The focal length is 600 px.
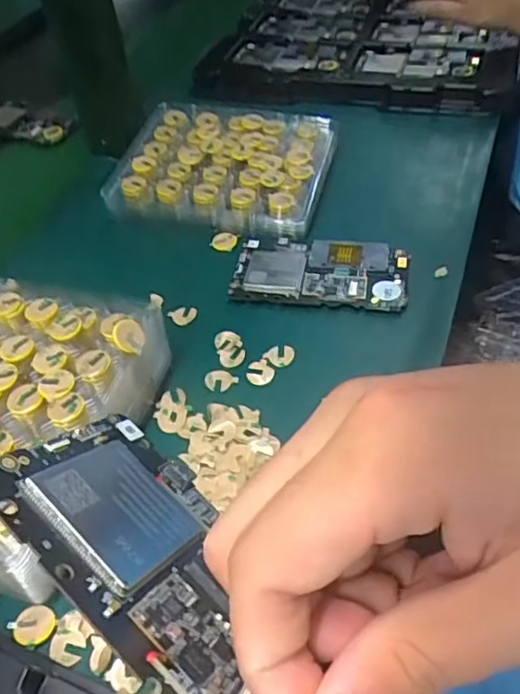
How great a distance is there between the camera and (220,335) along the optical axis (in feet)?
1.359

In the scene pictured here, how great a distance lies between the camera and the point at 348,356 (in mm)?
404

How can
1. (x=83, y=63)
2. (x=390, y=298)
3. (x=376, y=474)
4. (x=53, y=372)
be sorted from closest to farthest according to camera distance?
(x=376, y=474) < (x=53, y=372) < (x=390, y=298) < (x=83, y=63)

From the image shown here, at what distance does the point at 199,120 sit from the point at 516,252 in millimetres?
370

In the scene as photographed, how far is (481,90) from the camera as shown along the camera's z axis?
59.5 centimetres

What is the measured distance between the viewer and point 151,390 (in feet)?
1.230

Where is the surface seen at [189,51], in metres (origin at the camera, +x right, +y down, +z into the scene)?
(-0.099, -0.417, 0.865)

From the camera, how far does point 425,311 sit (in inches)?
16.63

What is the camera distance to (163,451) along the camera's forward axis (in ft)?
1.178

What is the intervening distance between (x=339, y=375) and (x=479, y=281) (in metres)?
0.296

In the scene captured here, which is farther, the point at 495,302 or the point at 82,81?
the point at 495,302

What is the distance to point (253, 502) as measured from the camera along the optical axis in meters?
0.158

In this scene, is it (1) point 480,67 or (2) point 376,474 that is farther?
(1) point 480,67

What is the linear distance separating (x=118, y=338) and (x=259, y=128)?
282 millimetres

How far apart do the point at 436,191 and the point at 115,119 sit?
297 mm

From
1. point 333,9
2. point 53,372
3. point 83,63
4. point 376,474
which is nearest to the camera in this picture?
point 376,474

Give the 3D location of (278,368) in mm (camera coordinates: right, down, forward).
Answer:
(12, 14, 397)

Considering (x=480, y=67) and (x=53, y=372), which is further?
(x=480, y=67)

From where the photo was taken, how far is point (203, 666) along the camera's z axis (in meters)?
0.147

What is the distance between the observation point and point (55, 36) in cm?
52.4

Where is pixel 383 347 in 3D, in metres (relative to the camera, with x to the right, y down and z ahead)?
(0.083, 0.000, 0.408)

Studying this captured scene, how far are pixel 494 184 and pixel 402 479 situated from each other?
0.745m

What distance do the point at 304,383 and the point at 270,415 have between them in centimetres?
3.4
